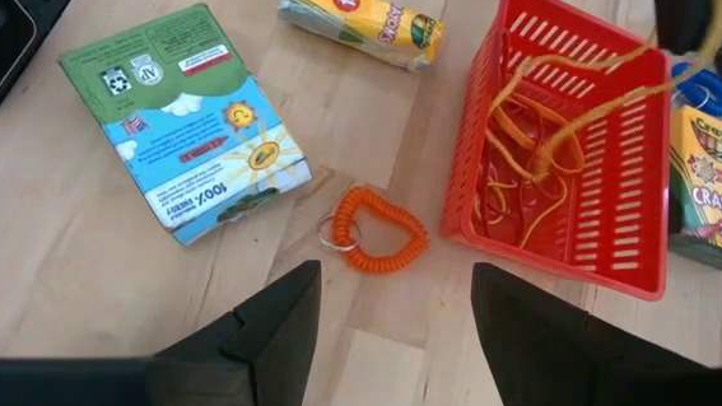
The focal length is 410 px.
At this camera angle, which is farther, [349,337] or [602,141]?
[602,141]

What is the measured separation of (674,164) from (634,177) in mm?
65

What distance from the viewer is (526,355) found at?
0.078m

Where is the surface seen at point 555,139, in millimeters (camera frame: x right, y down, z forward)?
(126, -41, 266)

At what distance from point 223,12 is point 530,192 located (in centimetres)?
21.6

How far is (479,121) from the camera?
0.661 feet

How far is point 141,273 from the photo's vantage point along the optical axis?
19.9 centimetres

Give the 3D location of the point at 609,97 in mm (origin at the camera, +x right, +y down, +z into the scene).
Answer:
(165, -70, 272)

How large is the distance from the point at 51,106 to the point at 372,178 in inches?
6.64

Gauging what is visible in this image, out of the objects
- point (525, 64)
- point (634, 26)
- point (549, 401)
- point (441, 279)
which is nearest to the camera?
point (549, 401)

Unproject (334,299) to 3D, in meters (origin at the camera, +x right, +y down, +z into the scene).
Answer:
(-0.014, 0.051, 0.218)

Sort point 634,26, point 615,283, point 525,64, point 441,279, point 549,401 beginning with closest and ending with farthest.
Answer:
point 549,401 → point 615,283 → point 441,279 → point 525,64 → point 634,26

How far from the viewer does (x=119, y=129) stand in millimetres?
186

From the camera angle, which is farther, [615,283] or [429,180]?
[429,180]

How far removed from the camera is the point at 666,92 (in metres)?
0.237

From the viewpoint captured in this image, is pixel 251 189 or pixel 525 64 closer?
pixel 251 189

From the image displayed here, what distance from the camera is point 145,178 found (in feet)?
0.603

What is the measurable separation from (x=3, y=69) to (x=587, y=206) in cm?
32.2

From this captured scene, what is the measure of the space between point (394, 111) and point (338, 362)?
0.148 metres

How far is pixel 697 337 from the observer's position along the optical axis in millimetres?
271

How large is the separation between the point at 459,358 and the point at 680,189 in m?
0.184

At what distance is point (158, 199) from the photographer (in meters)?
0.183

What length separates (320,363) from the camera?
0.208 m
